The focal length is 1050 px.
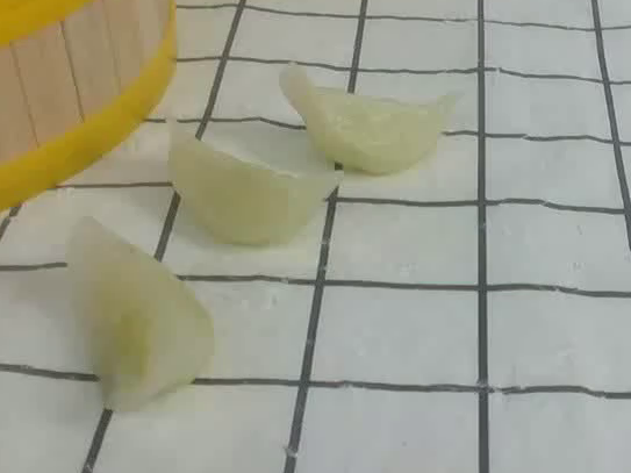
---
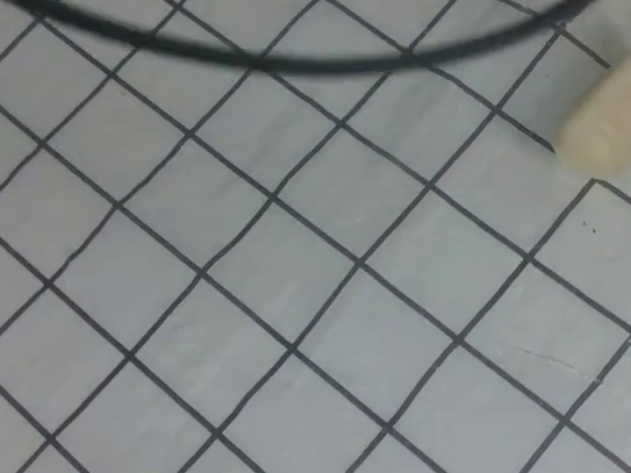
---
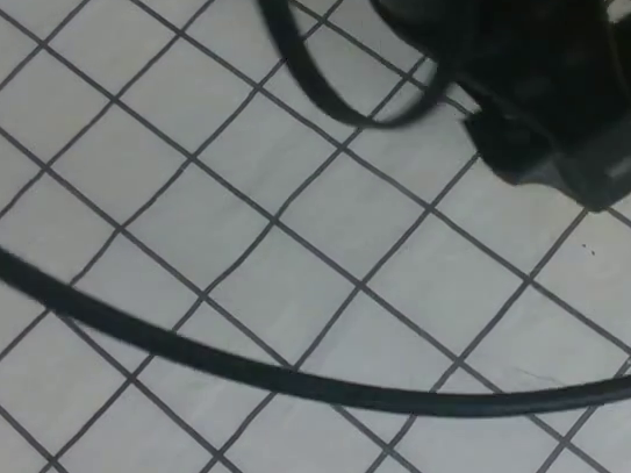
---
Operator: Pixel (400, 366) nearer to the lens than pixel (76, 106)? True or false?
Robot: True
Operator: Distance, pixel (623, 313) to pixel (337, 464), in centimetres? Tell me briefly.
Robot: Estimated: 11.6 cm.
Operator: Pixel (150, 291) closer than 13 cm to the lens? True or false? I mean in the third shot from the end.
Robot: False
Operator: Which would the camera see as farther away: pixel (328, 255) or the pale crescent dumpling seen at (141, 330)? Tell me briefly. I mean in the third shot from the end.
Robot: Pixel (328, 255) is farther.
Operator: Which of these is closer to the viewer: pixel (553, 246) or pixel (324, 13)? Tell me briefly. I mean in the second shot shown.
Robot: Pixel (553, 246) sits closer.
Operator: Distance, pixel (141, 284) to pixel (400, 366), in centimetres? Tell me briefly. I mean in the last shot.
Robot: Approximately 11.3 cm.
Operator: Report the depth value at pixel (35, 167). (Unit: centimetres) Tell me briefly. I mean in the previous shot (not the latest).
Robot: It's about 46.9 cm away.
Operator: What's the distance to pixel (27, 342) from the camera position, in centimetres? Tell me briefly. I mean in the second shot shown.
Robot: Roughly 42.9 cm.
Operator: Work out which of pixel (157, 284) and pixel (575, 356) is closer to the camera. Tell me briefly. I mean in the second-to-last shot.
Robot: I'd say pixel (575, 356).
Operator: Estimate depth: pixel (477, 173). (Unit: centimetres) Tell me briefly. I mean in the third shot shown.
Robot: It's 40.9 cm away.
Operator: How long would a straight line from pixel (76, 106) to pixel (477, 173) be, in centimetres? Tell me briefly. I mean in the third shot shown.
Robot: Roughly 18.7 cm in a straight line.
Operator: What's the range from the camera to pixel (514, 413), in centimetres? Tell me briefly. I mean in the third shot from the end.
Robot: Estimated at 27.2 cm.
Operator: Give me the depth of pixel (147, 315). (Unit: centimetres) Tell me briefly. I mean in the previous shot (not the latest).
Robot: The camera is 41.9 cm from pixel (147, 315).
